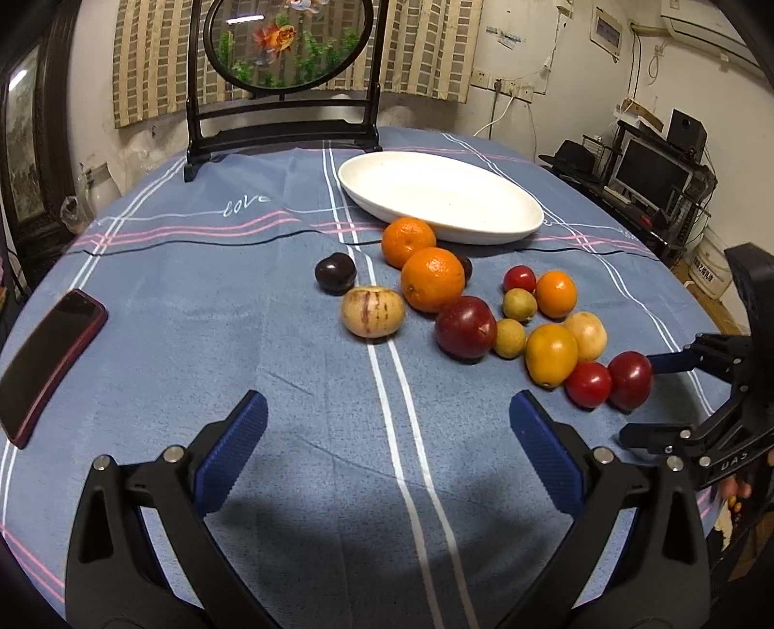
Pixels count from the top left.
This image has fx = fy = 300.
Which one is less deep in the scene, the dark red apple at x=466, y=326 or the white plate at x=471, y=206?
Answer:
the dark red apple
